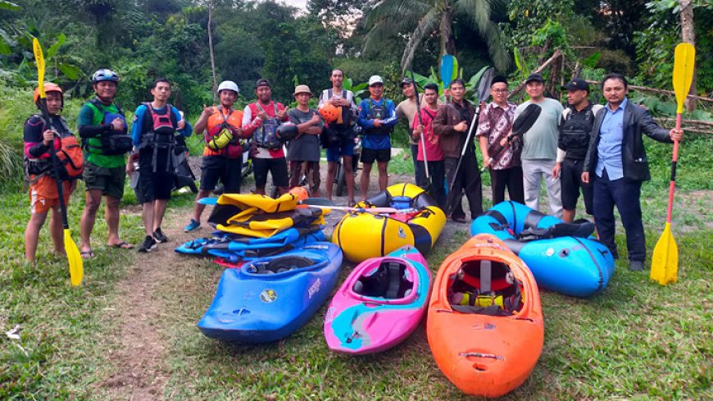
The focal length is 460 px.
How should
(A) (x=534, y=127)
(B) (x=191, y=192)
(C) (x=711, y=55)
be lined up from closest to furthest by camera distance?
(A) (x=534, y=127) → (B) (x=191, y=192) → (C) (x=711, y=55)

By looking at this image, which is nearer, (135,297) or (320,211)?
(135,297)

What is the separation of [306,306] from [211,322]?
0.68m

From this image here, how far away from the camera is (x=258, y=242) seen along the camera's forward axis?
4387 mm

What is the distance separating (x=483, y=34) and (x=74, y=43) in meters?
17.1

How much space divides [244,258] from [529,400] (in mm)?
2790

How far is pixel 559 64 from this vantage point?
1027 centimetres

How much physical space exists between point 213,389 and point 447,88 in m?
5.07

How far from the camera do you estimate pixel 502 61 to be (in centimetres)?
1814

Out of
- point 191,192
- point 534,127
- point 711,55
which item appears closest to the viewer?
point 534,127

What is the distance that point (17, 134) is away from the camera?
8039mm

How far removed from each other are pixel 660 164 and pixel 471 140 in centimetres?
571

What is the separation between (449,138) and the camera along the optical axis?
577 cm

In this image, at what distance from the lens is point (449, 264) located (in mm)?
3447

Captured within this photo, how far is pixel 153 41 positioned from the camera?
928 inches

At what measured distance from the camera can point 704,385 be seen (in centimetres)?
267

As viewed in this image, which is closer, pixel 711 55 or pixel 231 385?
pixel 231 385

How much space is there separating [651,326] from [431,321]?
1.71 m

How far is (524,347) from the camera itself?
2598 mm

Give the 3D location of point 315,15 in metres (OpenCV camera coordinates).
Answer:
(-2.73, -12.24, 30.38)

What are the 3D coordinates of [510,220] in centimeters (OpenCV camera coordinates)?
(161, 21, 479)

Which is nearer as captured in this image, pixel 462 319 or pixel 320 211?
pixel 462 319

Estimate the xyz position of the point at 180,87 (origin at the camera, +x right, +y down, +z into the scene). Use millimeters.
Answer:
(-8770, -5642, 22938)
